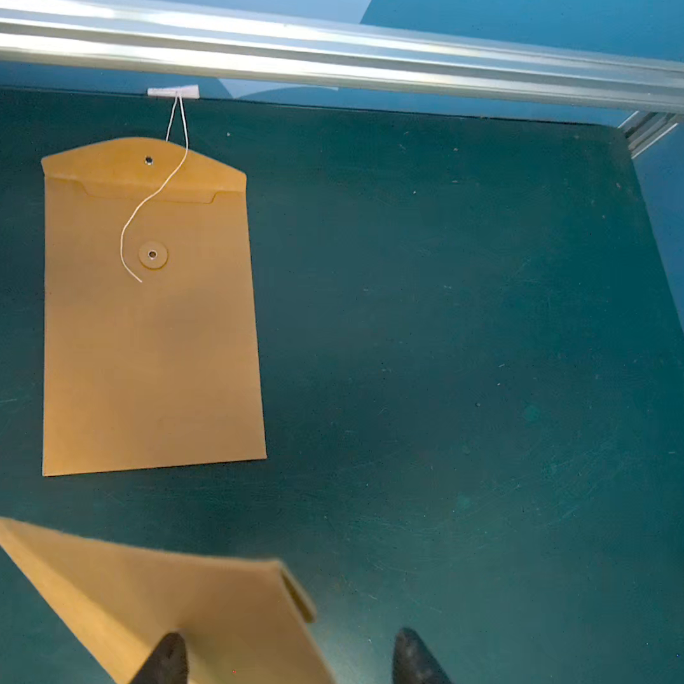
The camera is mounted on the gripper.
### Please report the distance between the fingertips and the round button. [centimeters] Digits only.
34

